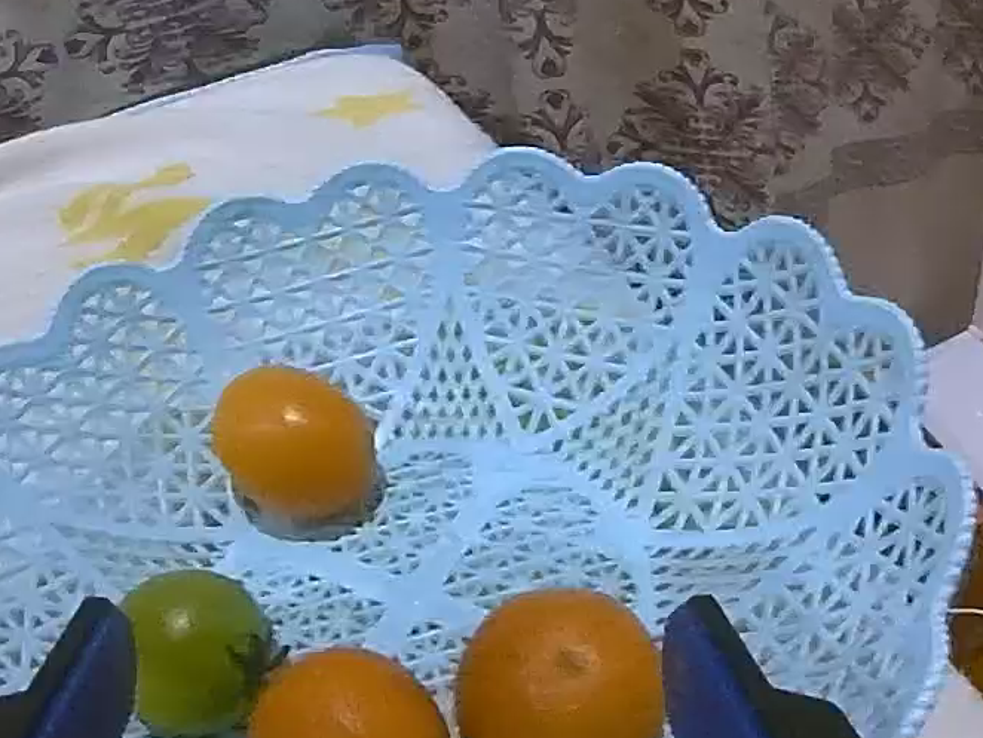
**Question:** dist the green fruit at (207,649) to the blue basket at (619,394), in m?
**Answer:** 0.119 m or so.

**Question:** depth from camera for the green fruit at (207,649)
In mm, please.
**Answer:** It's roughly 170 mm from the lens.

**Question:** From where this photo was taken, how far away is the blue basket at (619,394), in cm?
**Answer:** The depth is 22.4 cm.

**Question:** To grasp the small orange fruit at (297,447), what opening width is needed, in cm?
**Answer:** Close to 4.0 cm.

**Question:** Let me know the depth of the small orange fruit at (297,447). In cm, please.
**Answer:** I'd say 21.2 cm.

